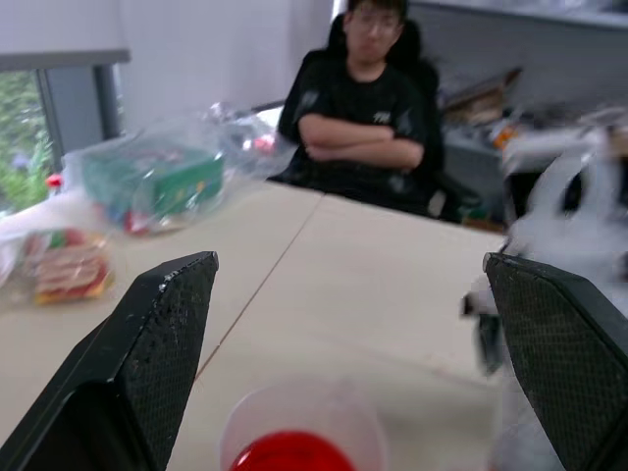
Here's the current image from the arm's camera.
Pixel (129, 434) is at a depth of 60 mm.
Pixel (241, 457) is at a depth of 230 mm.
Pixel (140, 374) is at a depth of 61 mm.
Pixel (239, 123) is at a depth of 642 mm.
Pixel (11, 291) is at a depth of 405 mm.
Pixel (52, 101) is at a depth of 771 mm.
